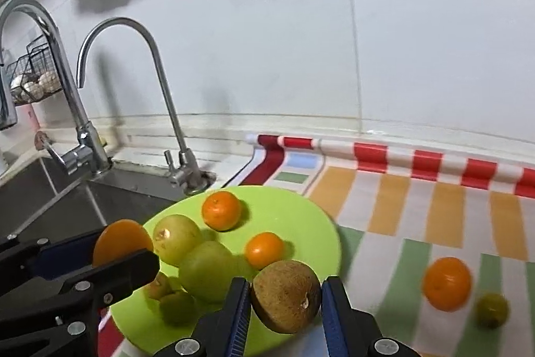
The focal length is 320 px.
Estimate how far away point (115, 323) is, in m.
0.230
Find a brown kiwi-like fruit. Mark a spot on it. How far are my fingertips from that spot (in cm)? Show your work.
Where the fingertips would meet: pixel (287, 288), depth ≈ 12.9 cm
Brown kiwi-like fruit: pixel (286, 302), depth ≈ 11.1 cm
Ahead = object depth - fingertip depth = 11.1 - 12.9 = -1.8 cm
Right of the fingertips ≈ -0.1 cm
Down from the fingertips ≈ 0.0 cm
Straight-line distance = √(ahead² + right² + down²) = √((-1.8)² + (-0.1)² + 0.0²) = 1.8 cm
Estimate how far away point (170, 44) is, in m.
0.443
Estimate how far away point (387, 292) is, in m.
0.248
